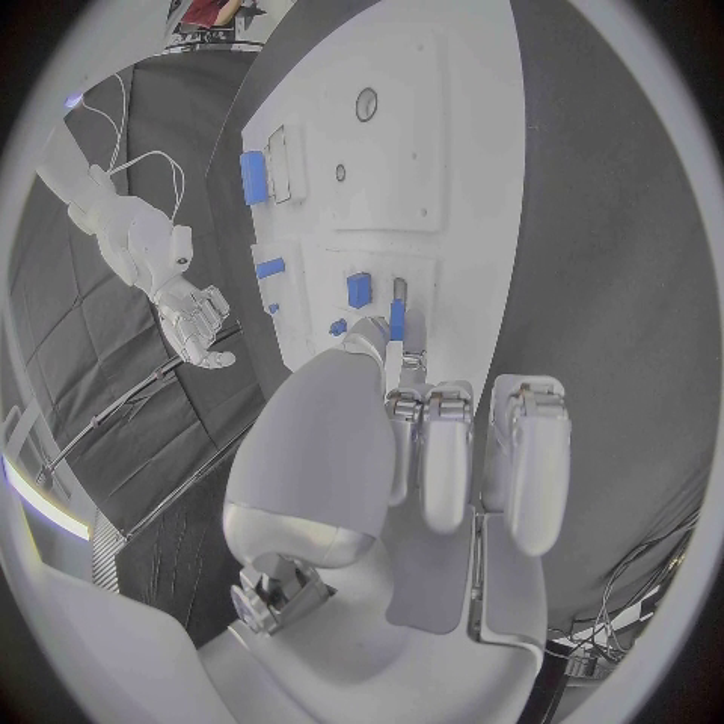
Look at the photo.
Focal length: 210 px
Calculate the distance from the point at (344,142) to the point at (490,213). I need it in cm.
12.5
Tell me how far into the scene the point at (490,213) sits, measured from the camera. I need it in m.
0.097
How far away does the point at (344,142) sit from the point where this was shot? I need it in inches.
5.2
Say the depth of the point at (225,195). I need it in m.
0.398
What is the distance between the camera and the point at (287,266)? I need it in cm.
24.9
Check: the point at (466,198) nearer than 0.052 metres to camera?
no
